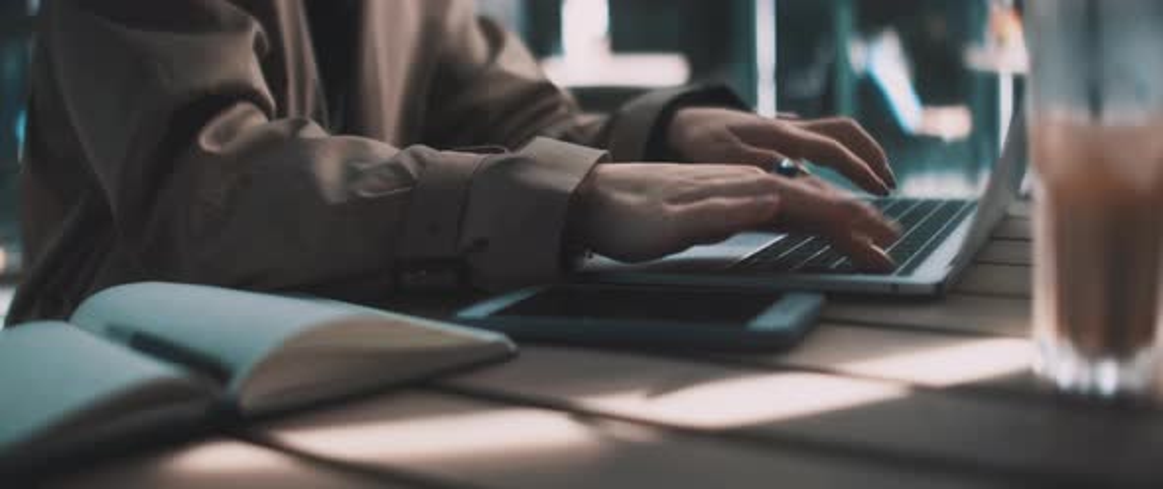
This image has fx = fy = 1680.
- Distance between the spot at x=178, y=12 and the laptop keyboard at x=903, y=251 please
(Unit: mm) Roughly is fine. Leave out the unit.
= 465
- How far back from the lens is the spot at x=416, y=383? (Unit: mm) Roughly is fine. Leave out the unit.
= 770
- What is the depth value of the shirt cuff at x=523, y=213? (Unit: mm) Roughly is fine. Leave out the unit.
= 941
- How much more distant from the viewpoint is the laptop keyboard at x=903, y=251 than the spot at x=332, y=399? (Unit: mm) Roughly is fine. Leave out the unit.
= 245
